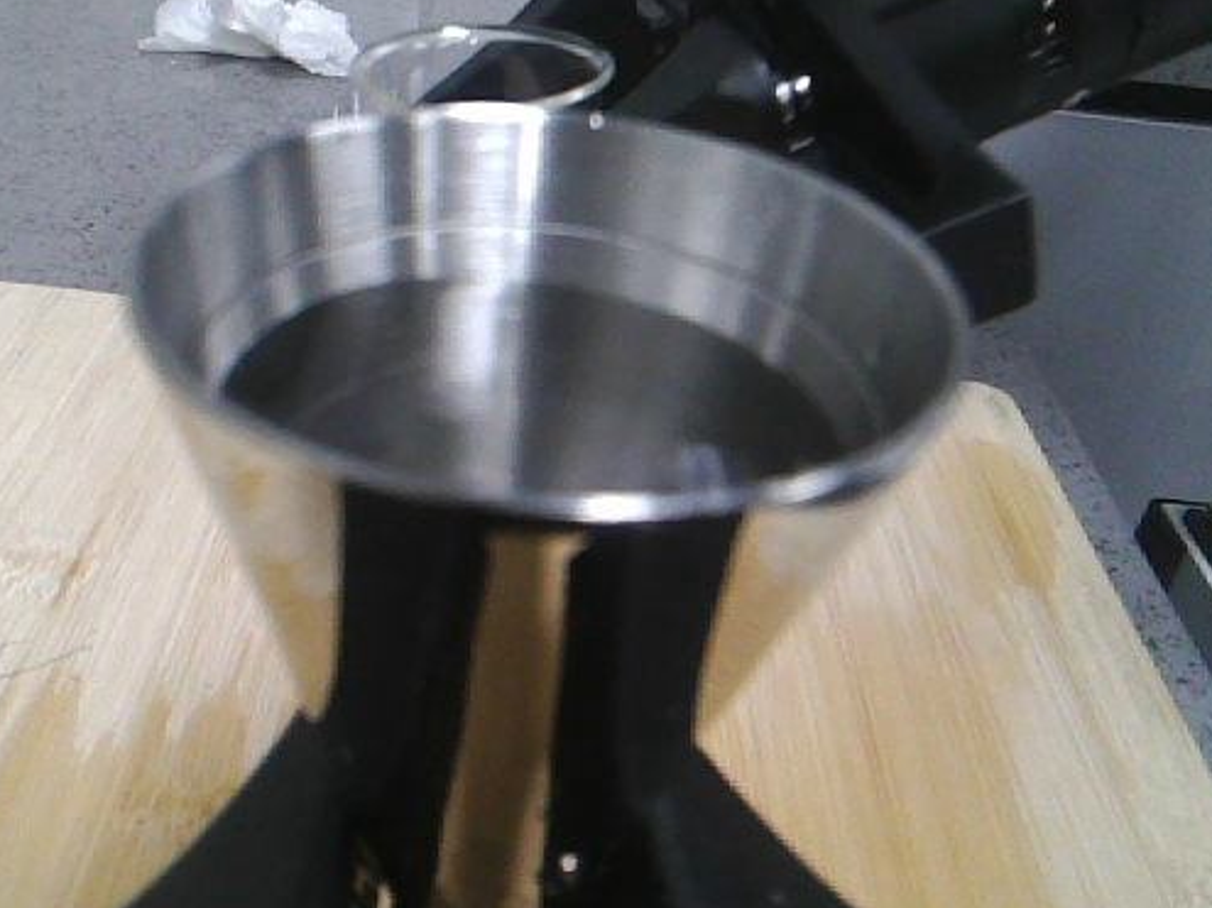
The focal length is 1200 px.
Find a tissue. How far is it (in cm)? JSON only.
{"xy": [243, 18], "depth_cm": 48.9}
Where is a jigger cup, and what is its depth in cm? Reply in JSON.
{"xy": [547, 395], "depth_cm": 9.2}
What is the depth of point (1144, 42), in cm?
22.3
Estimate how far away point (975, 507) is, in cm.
26.3
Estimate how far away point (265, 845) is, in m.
0.08
